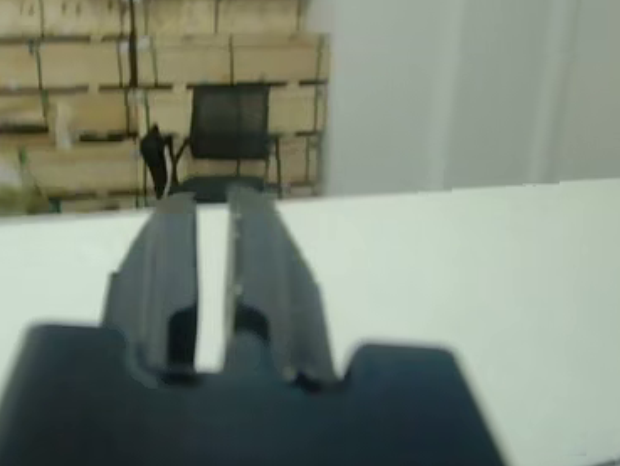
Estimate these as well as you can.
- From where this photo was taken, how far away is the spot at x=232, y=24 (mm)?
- 2581 millimetres
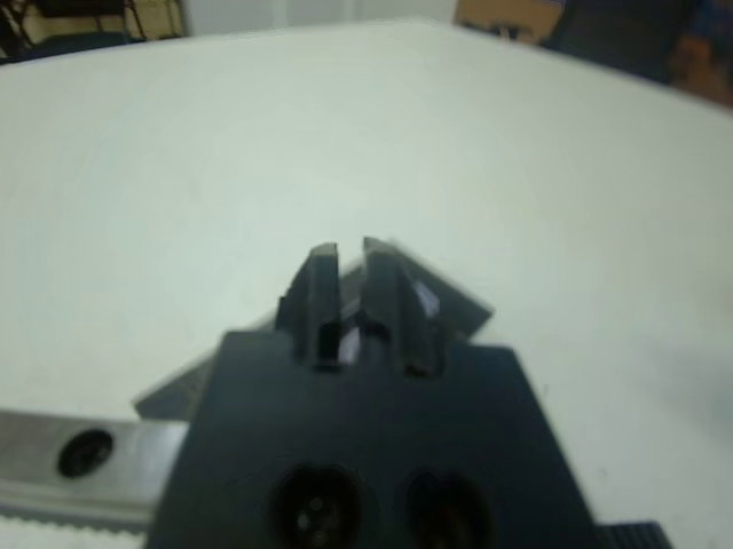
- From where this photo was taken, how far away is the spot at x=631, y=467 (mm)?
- 115 millimetres
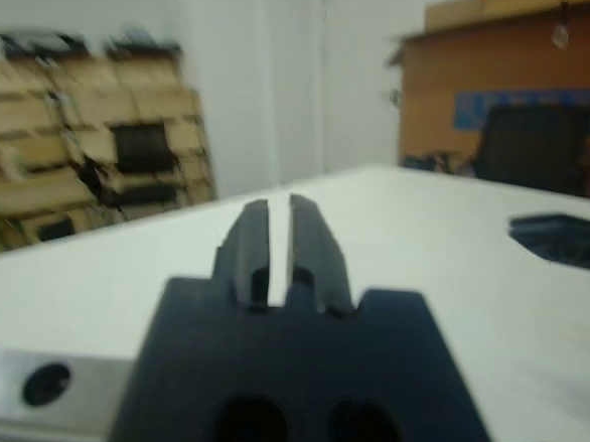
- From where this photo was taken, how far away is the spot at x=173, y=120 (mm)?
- 2420 millimetres
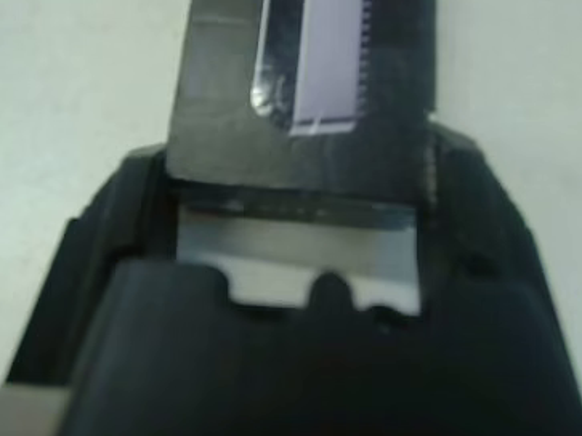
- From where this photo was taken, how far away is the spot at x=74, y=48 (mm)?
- 130 millimetres
